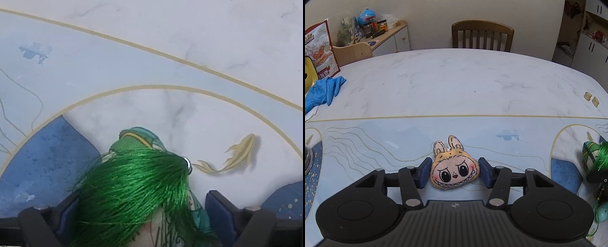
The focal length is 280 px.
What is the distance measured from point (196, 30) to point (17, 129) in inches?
6.83

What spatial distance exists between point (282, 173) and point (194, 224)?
0.317ft

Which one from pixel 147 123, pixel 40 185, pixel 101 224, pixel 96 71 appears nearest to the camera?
pixel 101 224

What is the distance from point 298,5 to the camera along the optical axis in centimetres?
26.8

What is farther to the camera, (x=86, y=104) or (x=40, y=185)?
(x=86, y=104)

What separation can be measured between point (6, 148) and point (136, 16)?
164 millimetres

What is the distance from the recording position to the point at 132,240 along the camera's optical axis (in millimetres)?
112

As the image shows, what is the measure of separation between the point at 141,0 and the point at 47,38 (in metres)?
0.099

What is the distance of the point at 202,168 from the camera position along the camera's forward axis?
0.182 meters

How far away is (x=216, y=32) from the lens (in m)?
0.241

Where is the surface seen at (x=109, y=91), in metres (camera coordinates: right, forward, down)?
(-0.031, 0.211, -0.024)

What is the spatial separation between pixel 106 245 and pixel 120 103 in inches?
4.61

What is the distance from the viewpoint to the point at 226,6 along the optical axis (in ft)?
0.852

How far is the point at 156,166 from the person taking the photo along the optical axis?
0.118 meters

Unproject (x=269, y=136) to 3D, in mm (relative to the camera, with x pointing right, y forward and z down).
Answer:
(86, 193, 9)

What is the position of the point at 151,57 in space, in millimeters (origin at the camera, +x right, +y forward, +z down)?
(0, 227, -54)

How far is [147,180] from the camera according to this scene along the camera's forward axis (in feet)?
0.376

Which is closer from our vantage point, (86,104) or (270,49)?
(86,104)

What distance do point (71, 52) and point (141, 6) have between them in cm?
8.3

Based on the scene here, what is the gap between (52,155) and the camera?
187 millimetres

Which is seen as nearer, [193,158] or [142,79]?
[193,158]

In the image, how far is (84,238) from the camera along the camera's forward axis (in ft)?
0.362

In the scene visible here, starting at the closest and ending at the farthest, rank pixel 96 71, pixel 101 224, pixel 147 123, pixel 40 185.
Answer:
1. pixel 101 224
2. pixel 40 185
3. pixel 147 123
4. pixel 96 71
